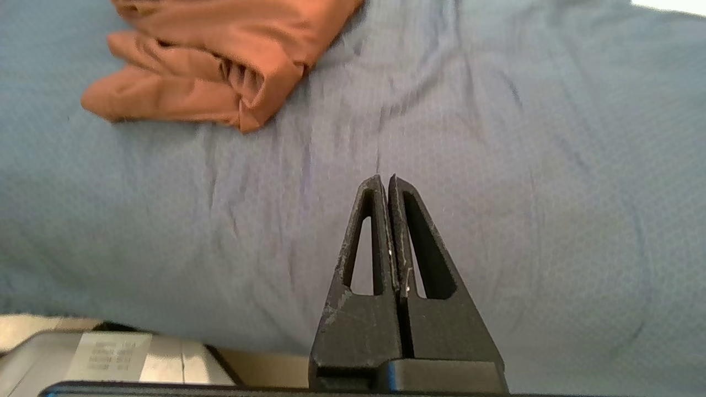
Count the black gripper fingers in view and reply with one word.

Two

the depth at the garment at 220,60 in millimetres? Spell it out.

Two hundred fifty-nine millimetres

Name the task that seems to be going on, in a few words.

Folding laundry

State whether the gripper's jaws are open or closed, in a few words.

Closed, tips nearly touching

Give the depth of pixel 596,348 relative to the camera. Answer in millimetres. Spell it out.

Two hundred sixteen millimetres

